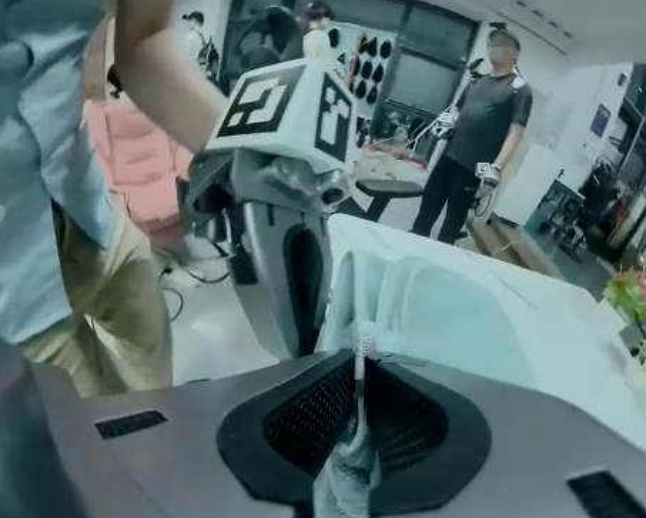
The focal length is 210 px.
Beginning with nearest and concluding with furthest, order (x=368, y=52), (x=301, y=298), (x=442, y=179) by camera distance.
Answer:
(x=301, y=298) → (x=442, y=179) → (x=368, y=52)

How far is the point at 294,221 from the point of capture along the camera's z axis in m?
0.152

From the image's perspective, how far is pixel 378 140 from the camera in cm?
263.2

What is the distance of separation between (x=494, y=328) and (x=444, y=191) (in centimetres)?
139.8

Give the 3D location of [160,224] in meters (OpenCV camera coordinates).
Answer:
(-0.732, -0.142, 0.873)

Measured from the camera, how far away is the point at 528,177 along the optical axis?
173.7 centimetres

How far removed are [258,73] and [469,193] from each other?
1465 mm

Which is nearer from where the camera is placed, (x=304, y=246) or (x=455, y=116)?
(x=304, y=246)

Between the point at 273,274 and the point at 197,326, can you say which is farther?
the point at 197,326

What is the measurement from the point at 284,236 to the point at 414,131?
3191mm

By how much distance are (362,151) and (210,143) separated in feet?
8.749

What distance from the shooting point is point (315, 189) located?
151mm

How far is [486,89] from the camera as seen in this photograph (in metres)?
0.780

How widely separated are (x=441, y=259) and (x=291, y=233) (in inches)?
10.16

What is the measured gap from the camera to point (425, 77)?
6.797 feet

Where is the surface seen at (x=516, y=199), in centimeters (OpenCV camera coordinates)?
(232.8, -71.9, 191.6)

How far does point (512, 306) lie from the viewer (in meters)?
0.245

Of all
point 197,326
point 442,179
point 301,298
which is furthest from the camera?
point 442,179

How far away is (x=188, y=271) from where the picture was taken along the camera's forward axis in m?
1.126

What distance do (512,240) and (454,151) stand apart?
1.556 metres

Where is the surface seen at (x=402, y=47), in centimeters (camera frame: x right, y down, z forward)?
(91.4, -273.3, 193.3)

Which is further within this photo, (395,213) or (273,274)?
(395,213)

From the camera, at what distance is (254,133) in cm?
10.6
